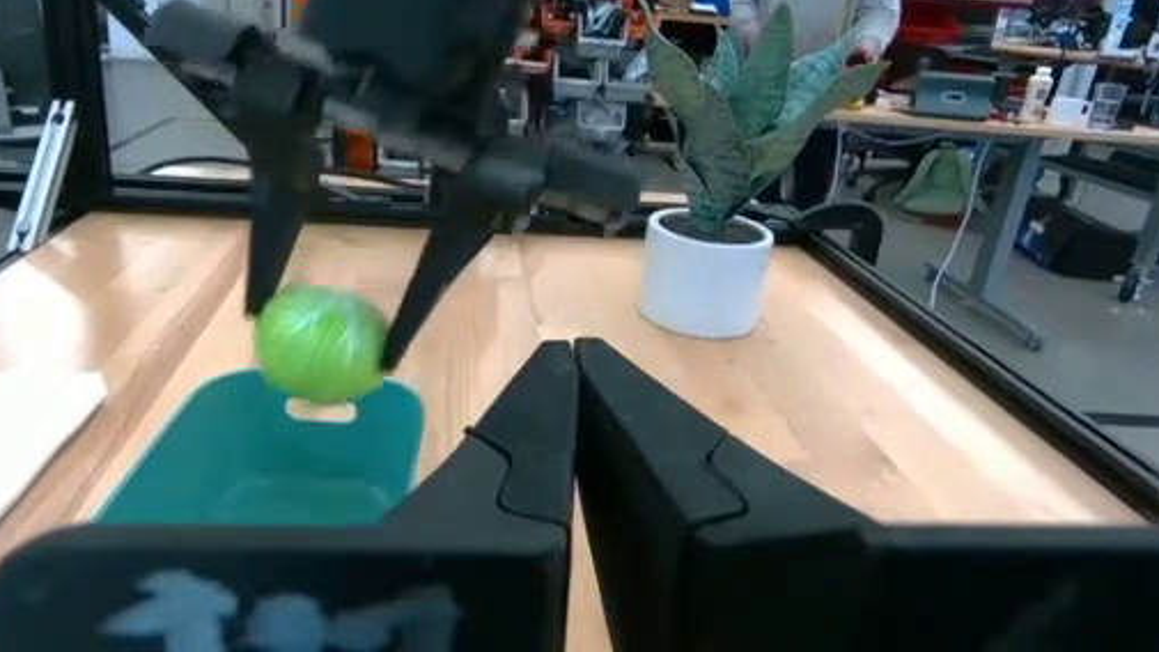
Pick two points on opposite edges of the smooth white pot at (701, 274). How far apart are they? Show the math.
Physical size ≈ 9.0 cm
Edges: (645, 266), (763, 284)
Size in the image = √((763 − 645)² + (284 − 266)²) = 119 px
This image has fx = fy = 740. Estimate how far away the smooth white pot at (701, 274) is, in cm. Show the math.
Depth = focal length × physical size ÷ size in the image = 740 × 9.0 ÷ 119 = 56.0 cm
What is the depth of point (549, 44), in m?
2.336
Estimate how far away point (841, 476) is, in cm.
41.4
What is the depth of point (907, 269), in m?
3.195
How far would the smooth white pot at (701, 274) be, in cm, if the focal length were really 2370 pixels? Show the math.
Depth = focal length × physical size ÷ size in the image = 2370 × 9.0 ÷ 119 = 179.2 cm
